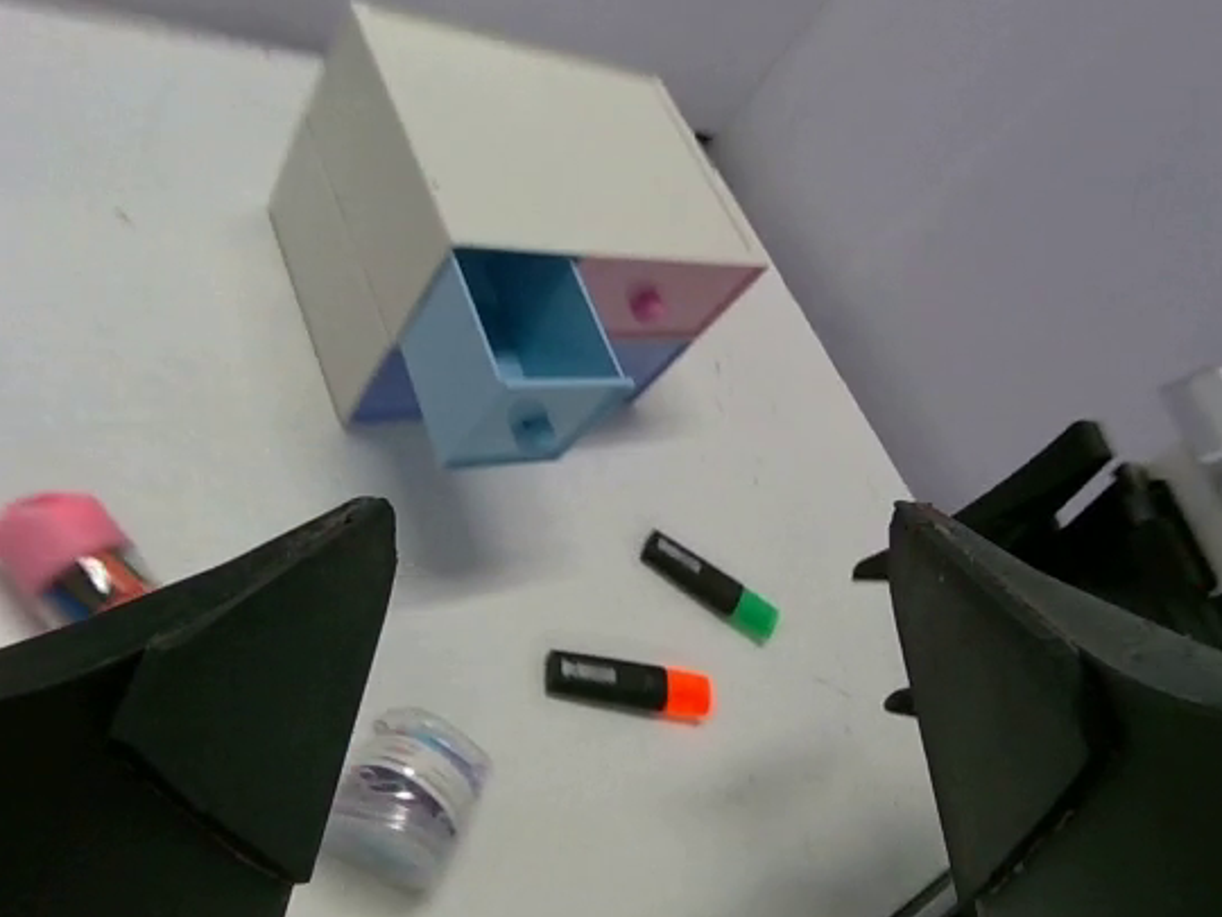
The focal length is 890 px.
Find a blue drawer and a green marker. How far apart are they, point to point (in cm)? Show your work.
Blue drawer: at (528, 356), depth ~ 49.5 cm
Green marker: at (668, 558), depth ~ 58.5 cm
Offset across the image ~ 14.8 cm
Depth offset = 58.5 - 49.5 = 9.0 cm
Distance = sqrt(offset across the image**2 + depth offset**2) = sqrt(14.8**2 + 9.0**2) = 17.3 cm
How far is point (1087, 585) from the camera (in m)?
0.373
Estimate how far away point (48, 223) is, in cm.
47.6
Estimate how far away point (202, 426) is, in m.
0.463
